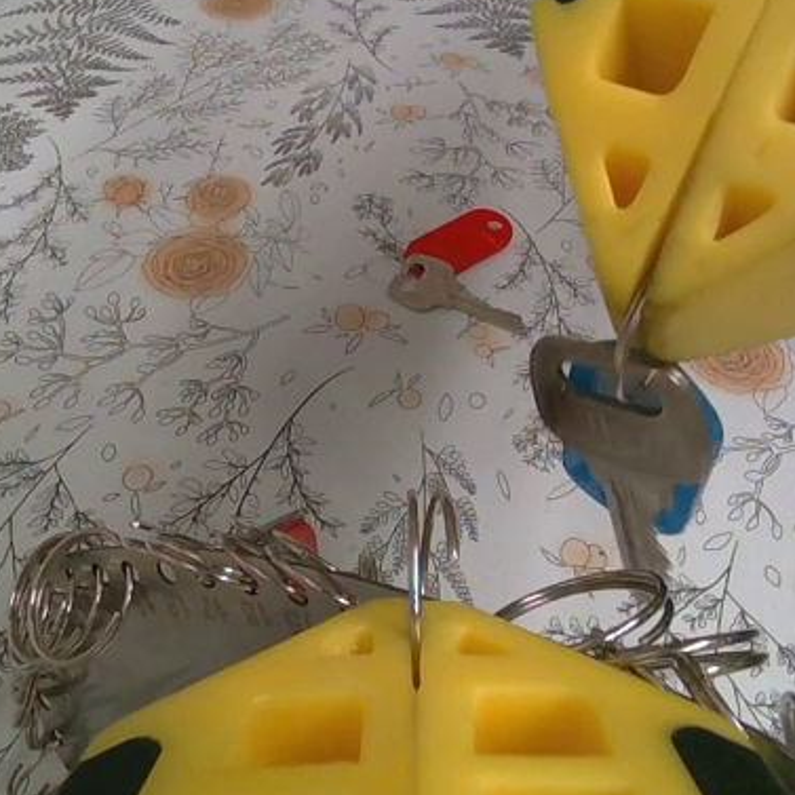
Starting at the camera, which would the arm touch after the longer straight move, the red key seen at <473, 235> or the blue key seen at <583, 372>?
Answer:
the red key
Would someone who claims the blue key seen at <583, 372> lies right of the image centre be mistaken?
Answer:
no
Which side of the image is free of the blue key seen at <583, 372>, right or left?
Answer:
left
